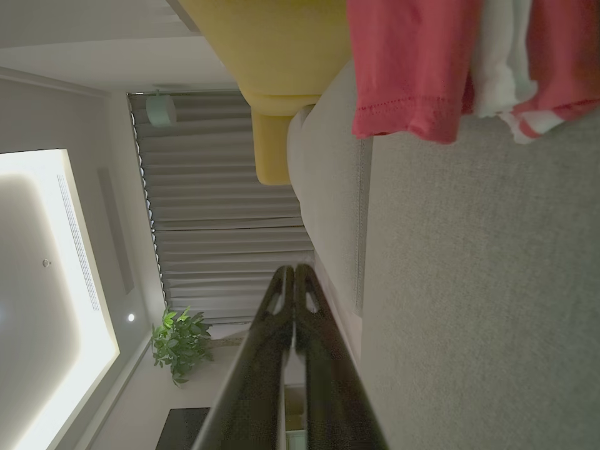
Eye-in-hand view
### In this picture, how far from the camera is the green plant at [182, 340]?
3270 millimetres

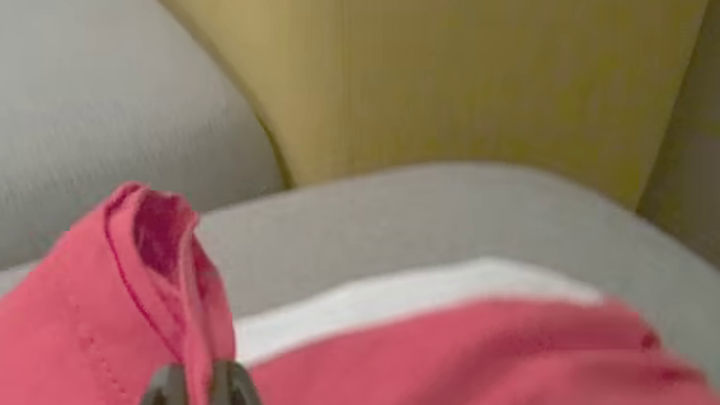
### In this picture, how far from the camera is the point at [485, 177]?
383 millimetres

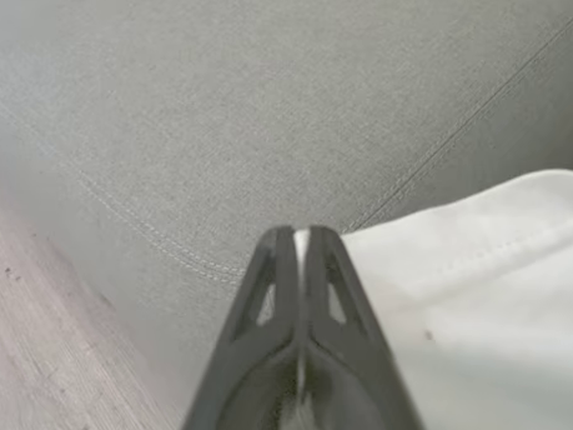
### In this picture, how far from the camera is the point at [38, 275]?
941 millimetres

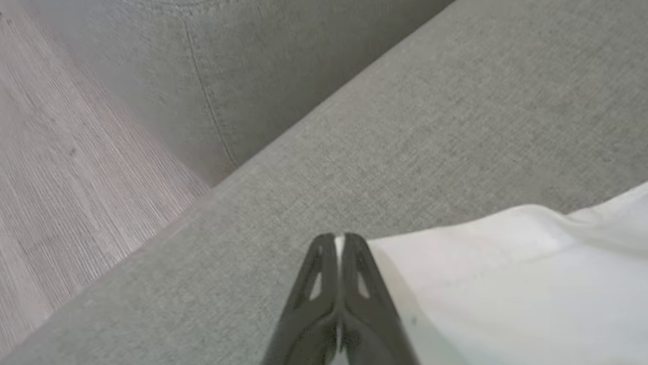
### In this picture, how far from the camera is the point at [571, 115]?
152 millimetres

